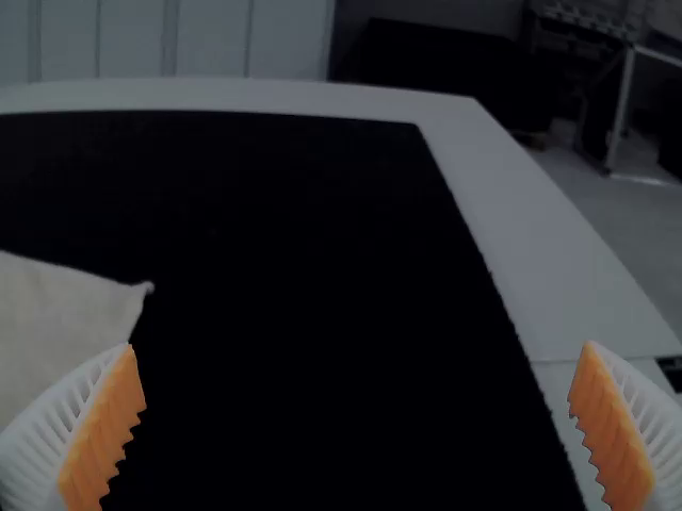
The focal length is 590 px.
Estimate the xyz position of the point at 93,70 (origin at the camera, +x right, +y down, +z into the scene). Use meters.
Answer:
(-1.611, -1.235, 3.193)

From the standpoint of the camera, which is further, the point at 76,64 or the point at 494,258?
the point at 76,64

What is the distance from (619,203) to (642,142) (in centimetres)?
161.3

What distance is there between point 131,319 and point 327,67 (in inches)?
126.75

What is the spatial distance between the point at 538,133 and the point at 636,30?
131.8 cm

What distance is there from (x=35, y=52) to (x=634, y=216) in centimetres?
373.0

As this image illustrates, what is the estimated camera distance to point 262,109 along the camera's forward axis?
895mm

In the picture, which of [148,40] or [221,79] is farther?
[148,40]

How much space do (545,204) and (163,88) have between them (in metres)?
0.676

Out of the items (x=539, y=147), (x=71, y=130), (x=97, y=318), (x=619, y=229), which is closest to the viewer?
(x=97, y=318)

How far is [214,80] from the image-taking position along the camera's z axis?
3.398 ft

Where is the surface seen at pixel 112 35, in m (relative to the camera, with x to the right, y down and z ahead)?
(-1.453, -1.420, 3.082)

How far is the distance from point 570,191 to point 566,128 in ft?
4.500

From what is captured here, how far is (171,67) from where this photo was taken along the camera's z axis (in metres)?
3.251

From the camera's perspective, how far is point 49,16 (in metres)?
2.922

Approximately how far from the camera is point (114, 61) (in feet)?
10.435

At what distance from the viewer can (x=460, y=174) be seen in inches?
29.51

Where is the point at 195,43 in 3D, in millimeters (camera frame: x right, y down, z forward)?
(-917, -1337, 3189)

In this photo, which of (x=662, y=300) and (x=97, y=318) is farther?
(x=662, y=300)

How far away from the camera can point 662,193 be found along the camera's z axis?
3.216 m

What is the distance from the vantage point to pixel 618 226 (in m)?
2.640

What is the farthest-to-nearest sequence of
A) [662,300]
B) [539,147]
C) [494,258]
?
[539,147] > [662,300] > [494,258]

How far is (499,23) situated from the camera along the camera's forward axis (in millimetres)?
3662
